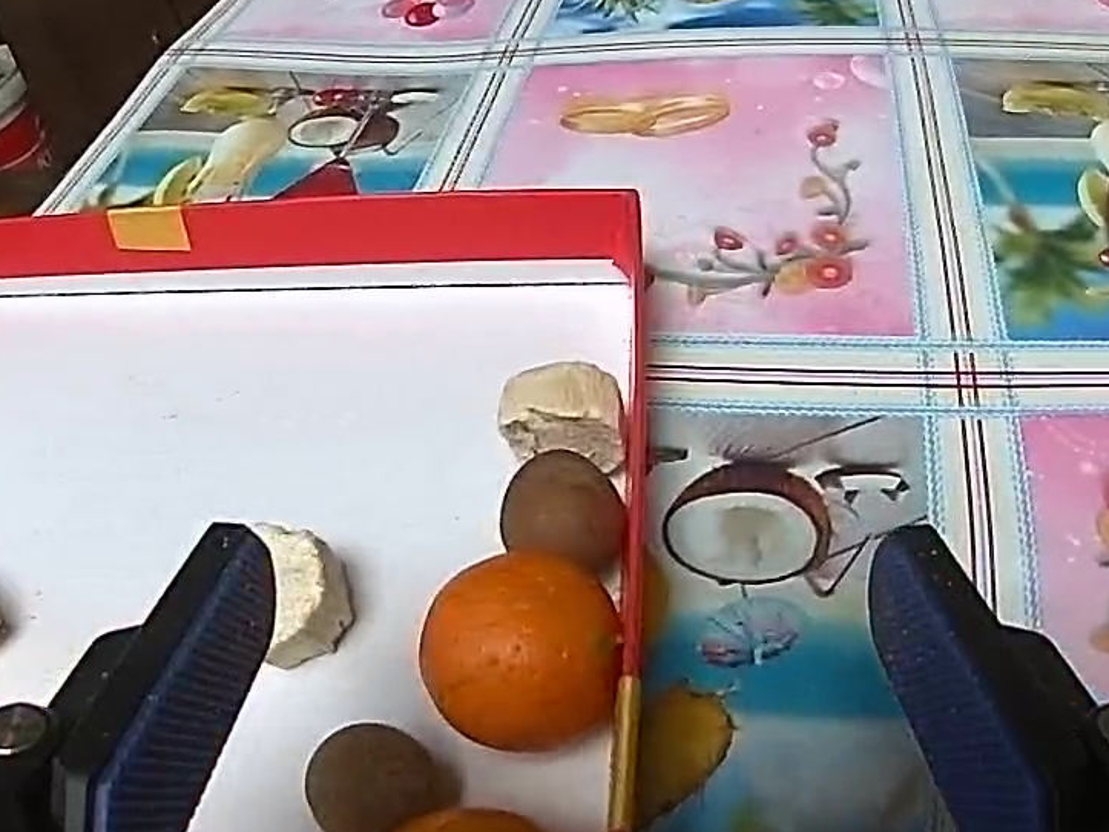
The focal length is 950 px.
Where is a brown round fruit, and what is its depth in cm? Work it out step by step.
Pixel: (562, 507)
Edge pixels: (506, 491), (624, 524)
Apparent size = sqrt((624 - 506)**2 + (524 - 491)**2) = 123 px
True size ~ 2.2 cm
Depth = focal length * true size / apparent size = 950 * 2.2 / 123 = 17.0 cm
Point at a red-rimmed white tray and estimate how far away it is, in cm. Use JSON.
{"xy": [42, 404], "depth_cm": 21.9}
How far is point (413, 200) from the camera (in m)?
0.225
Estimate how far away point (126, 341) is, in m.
0.233
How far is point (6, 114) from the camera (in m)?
1.500
